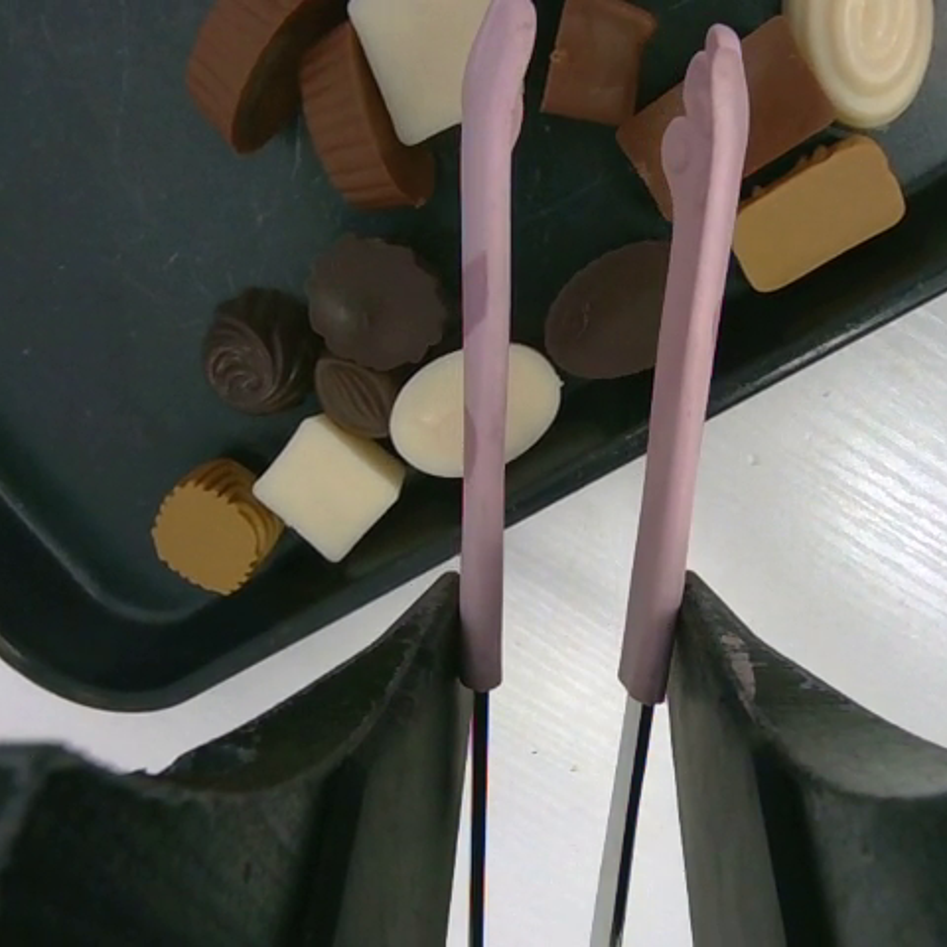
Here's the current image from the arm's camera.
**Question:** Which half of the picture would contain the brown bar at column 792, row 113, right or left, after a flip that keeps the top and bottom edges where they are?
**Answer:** Left.

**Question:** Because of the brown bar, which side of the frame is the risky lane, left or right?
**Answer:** Right.

